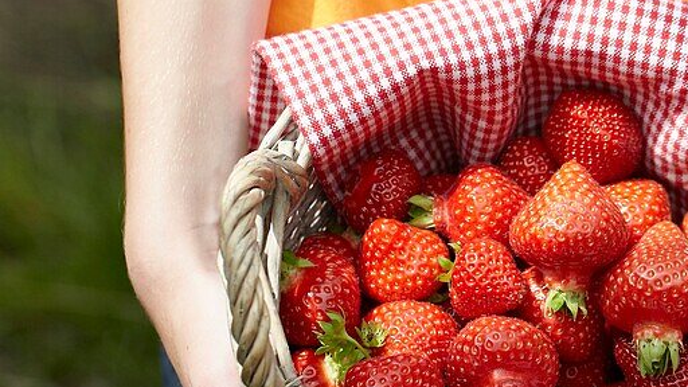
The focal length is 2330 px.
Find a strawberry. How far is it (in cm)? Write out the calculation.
Pixel: (569, 234)
Edge pixels: (563, 308), (574, 160)
Apparent size = √((574 − 563)² + (308 − 160)²) = 148 px
True size ≈ 5.6 cm
Depth = focal length × true size ÷ apparent size = 2330 × 5.6 ÷ 148 = 88.2 cm
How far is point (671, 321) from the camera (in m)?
0.873
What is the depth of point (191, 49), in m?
0.853
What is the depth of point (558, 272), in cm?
89.5
